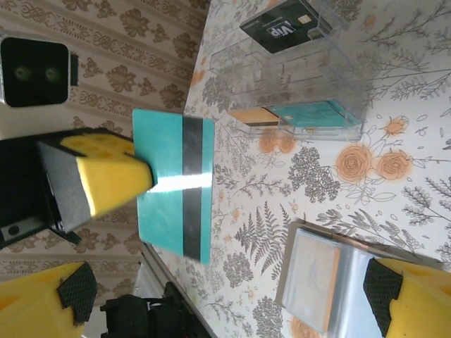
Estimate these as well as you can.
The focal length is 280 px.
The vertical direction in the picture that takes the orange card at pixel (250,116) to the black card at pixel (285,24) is up.
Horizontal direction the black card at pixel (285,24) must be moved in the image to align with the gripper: left.
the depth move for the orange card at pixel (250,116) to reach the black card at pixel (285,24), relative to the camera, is closer
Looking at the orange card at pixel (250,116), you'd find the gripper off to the left in this shot.
